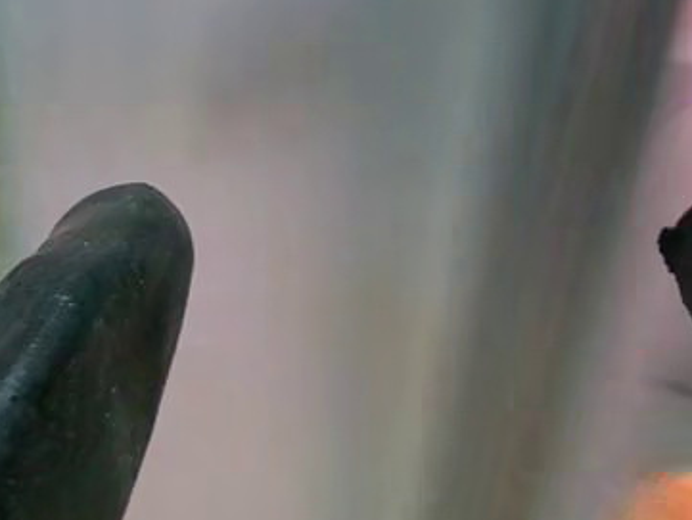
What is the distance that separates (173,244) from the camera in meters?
0.093

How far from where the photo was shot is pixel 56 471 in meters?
0.066

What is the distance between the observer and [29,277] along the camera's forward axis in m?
0.074

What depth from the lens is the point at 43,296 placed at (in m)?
0.070

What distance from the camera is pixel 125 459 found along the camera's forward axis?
79 mm

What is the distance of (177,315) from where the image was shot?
0.316 ft

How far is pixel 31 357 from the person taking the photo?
0.211ft

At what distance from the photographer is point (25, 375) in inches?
2.49
